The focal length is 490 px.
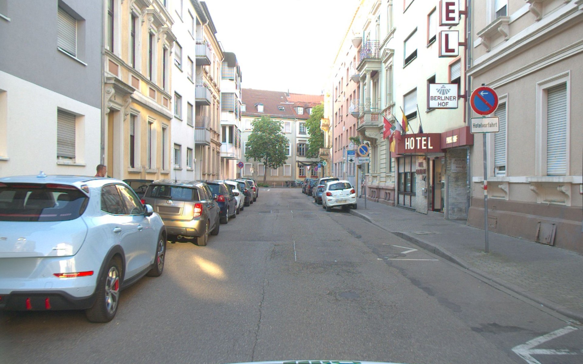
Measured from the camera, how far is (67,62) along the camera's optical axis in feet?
42.2

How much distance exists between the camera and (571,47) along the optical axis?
1042 cm

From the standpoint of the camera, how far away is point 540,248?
10236 millimetres

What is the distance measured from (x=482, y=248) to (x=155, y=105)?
51.4 ft

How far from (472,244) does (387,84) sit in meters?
19.0

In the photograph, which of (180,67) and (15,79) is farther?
(180,67)

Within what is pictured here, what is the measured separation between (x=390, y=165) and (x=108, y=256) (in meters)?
25.2

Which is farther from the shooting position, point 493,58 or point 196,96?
point 196,96

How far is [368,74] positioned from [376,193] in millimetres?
7083

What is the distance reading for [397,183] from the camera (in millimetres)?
26191

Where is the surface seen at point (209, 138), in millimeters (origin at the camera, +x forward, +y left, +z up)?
(33594, 5975, 2648)

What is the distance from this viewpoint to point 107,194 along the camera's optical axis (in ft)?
19.7

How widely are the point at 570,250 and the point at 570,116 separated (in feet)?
9.11

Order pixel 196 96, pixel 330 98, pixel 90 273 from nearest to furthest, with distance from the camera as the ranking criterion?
1. pixel 90 273
2. pixel 196 96
3. pixel 330 98

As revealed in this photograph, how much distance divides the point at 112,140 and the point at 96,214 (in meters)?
13.0

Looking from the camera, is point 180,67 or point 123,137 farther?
point 180,67

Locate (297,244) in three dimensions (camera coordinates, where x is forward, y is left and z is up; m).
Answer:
(11.99, -0.03, -1.52)

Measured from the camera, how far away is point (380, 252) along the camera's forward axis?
1089 cm

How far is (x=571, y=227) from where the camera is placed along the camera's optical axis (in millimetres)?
10284

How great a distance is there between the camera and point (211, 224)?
41.0 feet

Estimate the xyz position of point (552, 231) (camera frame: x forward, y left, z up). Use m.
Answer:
(10.89, -5.69, -1.10)

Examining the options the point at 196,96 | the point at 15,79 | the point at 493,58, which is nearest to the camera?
the point at 15,79

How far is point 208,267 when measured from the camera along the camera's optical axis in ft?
28.2
